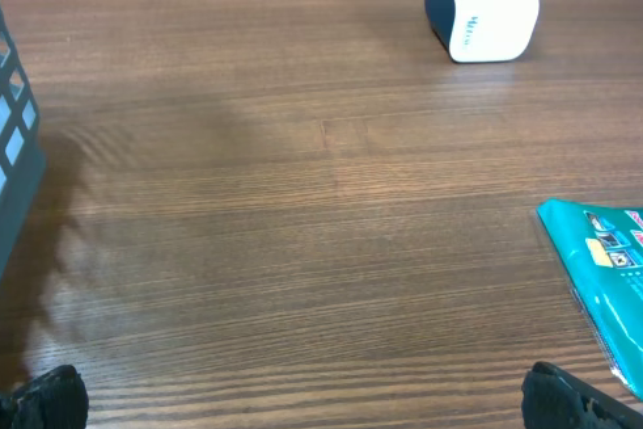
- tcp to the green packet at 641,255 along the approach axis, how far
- 17.0 cm.
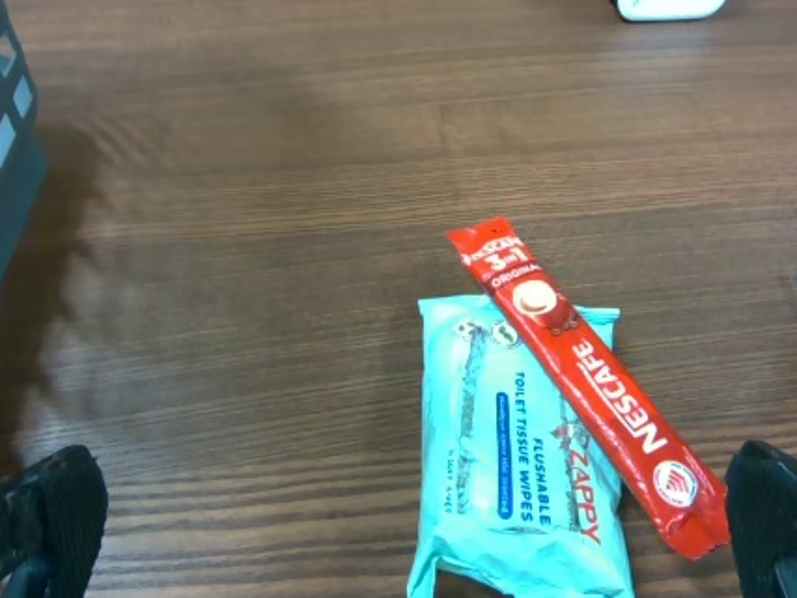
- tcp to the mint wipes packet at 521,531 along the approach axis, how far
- 6.1 cm.
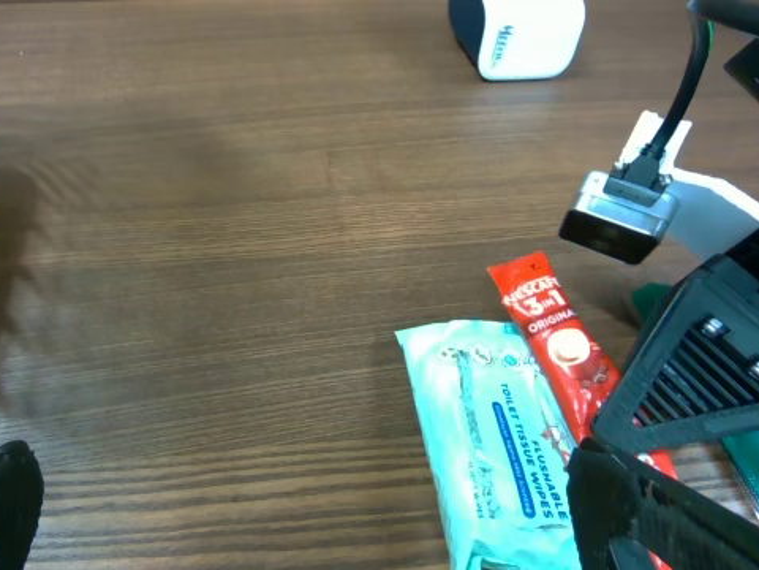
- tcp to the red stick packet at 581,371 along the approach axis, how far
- 11.4 cm.
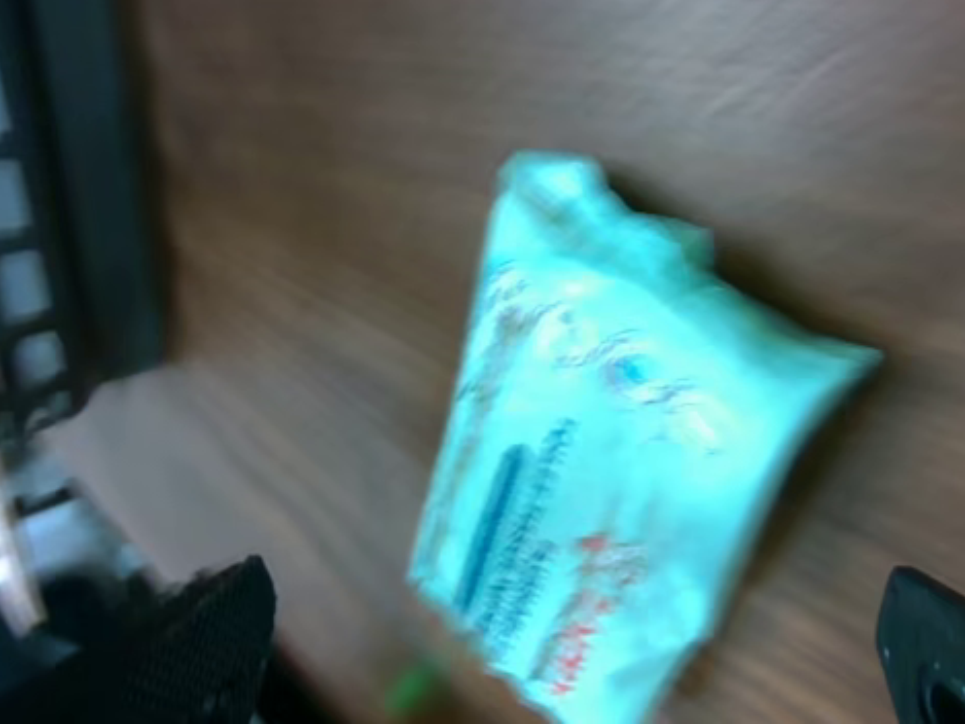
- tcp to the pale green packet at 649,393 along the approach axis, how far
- 3.5 cm.
